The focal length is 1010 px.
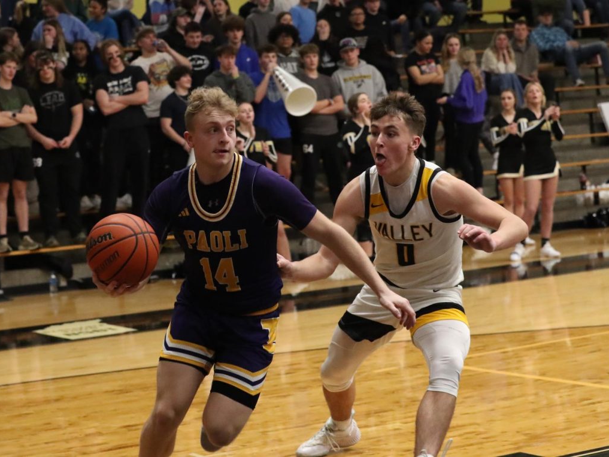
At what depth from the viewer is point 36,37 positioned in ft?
39.3

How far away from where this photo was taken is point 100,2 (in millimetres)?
12832

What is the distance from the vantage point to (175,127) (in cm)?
1150

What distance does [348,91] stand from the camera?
41.9 ft

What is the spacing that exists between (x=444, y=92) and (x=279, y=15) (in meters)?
2.61

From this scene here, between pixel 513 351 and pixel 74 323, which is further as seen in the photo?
pixel 74 323

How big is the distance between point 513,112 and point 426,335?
810cm

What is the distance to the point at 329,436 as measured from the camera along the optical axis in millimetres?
5238

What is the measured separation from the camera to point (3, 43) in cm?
1153

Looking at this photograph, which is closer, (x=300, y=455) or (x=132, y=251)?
(x=132, y=251)

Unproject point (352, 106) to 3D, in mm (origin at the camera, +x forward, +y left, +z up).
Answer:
(11576, -547, 1387)

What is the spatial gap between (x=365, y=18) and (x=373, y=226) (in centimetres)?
904

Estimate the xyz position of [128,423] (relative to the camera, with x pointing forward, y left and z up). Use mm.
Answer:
(5942, 1030, -1142)

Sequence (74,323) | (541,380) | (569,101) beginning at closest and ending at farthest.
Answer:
1. (541,380)
2. (74,323)
3. (569,101)

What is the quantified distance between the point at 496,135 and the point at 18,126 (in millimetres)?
5615

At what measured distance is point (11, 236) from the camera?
11.7 m

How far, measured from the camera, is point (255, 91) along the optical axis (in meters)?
11.8

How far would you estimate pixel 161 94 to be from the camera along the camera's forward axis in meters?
11.7

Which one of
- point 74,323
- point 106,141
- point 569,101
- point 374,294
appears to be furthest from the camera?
point 569,101

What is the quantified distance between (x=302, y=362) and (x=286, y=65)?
5.67m

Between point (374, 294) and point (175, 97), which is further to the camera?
point (175, 97)

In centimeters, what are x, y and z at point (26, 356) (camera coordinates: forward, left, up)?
(808, 221, -101)

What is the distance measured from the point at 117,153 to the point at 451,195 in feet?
23.1
